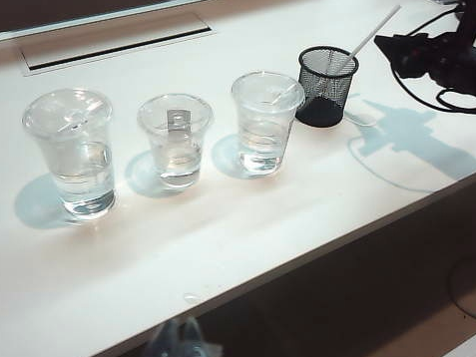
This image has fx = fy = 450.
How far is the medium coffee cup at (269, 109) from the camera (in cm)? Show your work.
Physical span ≈ 14.0 cm
Edges: (265, 71), (277, 169)
Span in pixels = √((277 − 265)² + (169 − 71)²) = 99 px
Distance from the camera = focal length × physical span / span in pixels = 450 × 14.0 / 99 = 63.6 cm
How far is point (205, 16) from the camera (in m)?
1.024
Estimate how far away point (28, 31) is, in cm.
94.1
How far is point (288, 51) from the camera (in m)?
0.918
